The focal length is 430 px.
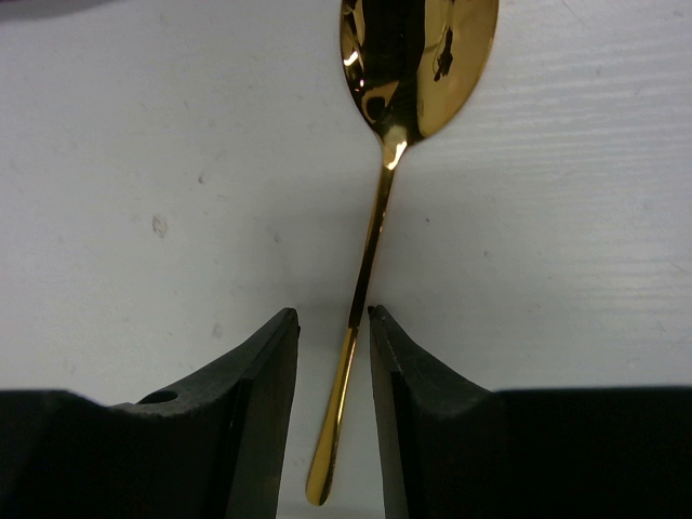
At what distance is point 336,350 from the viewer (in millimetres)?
161

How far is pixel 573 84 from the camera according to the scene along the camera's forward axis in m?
0.116

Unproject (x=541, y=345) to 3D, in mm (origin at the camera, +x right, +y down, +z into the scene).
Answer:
(65, 28, 142)

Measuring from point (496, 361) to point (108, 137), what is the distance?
0.525ft

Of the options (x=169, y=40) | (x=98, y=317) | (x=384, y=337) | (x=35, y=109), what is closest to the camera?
(x=384, y=337)

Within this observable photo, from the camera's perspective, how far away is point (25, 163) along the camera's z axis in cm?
16.7

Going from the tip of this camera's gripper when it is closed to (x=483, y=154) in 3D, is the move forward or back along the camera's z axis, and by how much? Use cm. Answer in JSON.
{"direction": "back", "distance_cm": 2.2}

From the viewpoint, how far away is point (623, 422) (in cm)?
3.2

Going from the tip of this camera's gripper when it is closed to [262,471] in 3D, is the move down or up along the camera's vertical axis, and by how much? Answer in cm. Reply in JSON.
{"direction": "down", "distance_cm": 2.3}

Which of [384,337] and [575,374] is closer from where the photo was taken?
[384,337]

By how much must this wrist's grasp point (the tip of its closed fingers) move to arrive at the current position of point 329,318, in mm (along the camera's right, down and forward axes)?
(-2, 1, 8)

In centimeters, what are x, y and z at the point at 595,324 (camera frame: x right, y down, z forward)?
(7.9, 2.0, 13.6)

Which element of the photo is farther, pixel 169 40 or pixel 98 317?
pixel 98 317

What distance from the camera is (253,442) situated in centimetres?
7.8

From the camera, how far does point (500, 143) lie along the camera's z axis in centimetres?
12.5

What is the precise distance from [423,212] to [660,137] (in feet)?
0.221

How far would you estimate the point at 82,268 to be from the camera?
17.8 cm

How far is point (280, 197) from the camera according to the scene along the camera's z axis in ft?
0.479

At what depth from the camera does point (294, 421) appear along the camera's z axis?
0.582ft

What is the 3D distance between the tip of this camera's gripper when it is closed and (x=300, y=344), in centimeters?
2.3

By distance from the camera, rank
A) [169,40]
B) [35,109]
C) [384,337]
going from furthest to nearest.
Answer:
[35,109] > [169,40] > [384,337]

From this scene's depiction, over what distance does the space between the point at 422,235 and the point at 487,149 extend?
0.107 ft

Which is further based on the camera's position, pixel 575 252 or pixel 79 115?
pixel 79 115

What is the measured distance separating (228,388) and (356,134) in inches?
3.42

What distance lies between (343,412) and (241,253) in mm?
74

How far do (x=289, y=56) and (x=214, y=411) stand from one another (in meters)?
0.108

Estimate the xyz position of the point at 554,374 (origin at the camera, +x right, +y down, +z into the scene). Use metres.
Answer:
(0.070, 0.038, 0.145)
